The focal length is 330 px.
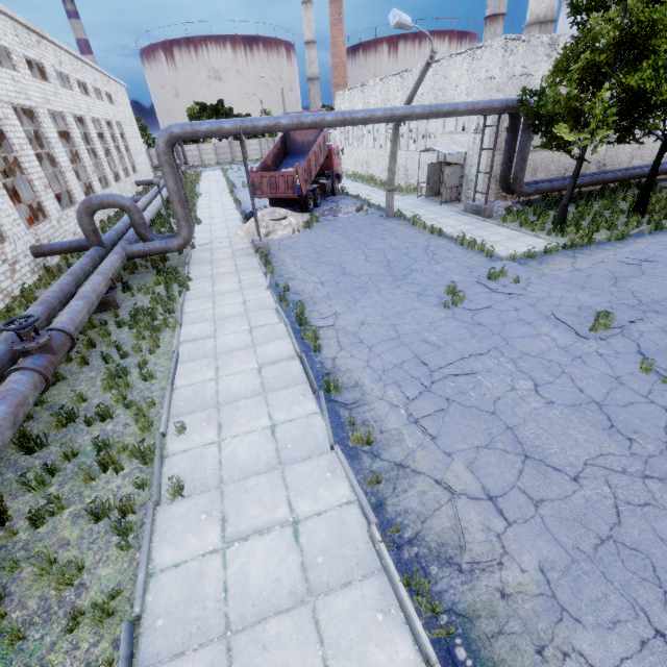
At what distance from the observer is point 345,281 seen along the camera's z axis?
12.2m

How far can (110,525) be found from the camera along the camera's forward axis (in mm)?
4730

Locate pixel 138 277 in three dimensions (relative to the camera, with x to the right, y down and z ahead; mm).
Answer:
(-8318, -2373, 14195)

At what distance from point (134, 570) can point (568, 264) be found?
14.8 meters

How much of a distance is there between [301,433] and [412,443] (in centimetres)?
204

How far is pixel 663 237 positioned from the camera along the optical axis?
1380 cm

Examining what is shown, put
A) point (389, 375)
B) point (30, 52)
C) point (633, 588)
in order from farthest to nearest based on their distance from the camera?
1. point (30, 52)
2. point (389, 375)
3. point (633, 588)

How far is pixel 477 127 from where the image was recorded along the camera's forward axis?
1903 centimetres

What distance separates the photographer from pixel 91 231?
45.3ft

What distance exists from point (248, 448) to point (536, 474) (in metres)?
4.83

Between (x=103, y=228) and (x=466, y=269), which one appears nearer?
(x=466, y=269)

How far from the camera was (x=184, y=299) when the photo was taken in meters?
11.9

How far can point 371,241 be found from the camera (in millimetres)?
16188

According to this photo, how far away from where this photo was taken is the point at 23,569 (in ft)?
15.1

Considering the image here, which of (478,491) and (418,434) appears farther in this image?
(418,434)

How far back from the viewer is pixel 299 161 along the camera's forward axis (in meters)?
23.5

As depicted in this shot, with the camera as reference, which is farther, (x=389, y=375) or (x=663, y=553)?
(x=389, y=375)

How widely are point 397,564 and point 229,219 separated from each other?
74.2ft

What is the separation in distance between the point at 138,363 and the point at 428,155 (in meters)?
23.7

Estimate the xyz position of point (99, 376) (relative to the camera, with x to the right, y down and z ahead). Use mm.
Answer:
(-5843, 1080, 8328)

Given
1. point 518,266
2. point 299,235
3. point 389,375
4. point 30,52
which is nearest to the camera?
point 389,375

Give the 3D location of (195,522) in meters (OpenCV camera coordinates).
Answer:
(-2.07, 2.84, 5.00)

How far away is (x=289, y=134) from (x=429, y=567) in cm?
2634
